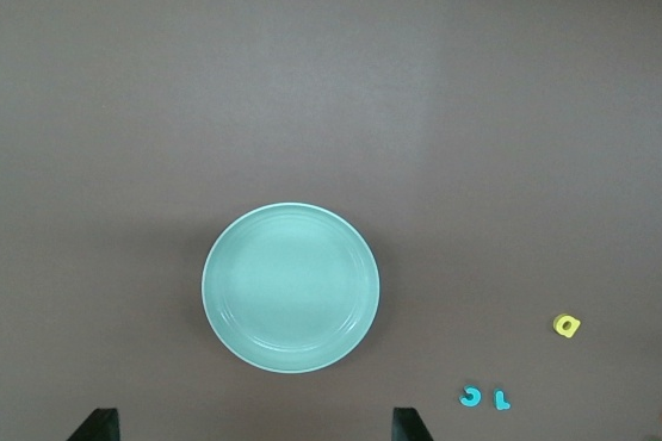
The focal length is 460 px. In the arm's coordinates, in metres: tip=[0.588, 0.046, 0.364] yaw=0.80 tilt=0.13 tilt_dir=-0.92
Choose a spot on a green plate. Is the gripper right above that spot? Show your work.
Green plate: at (290, 287)
Going straight down, the gripper lands at: (283, 229)
Gap right in the picture ≈ 0.007 m
Gap up in the picture ≈ -0.069 m
Picture right, in the arm's axes = (cos(yaw), sin(yaw)) = (cos(0.80), sin(0.80)) = (0.697, 0.717)
Picture up, in the arm's axes = (-sin(yaw), cos(yaw)) = (-0.717, 0.697)
Move = gap right * picture right + gap up * picture up = 0.007 * (0.697, 0.717) + (-0.069) * (-0.717, 0.697) = (0.054, -0.043) m
New position = tip + move = (0.588, 0.046) + (0.054, -0.043) = (0.642, 0.003) m
Distance to move = sqrt(0.054^2 + (-0.043)^2) = 0.069 m
Lined up (within 0.02 m)? 0.069 >= 0.02, so no
